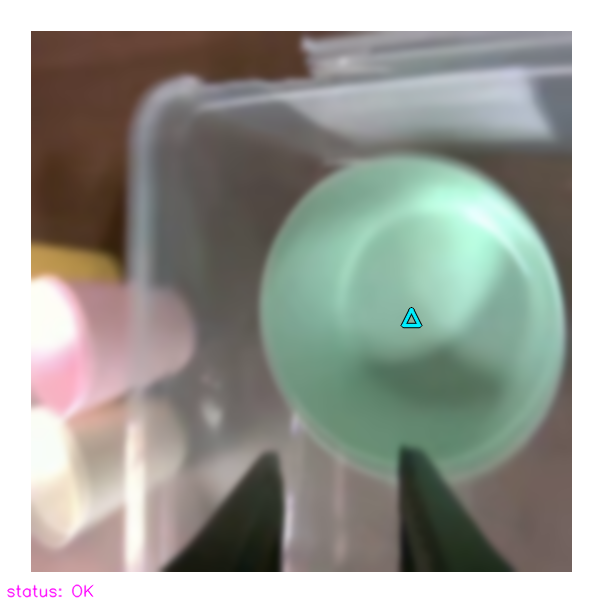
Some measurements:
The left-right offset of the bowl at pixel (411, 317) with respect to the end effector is 36 millimeters to the right.
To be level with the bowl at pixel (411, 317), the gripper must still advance 123 millimeters.
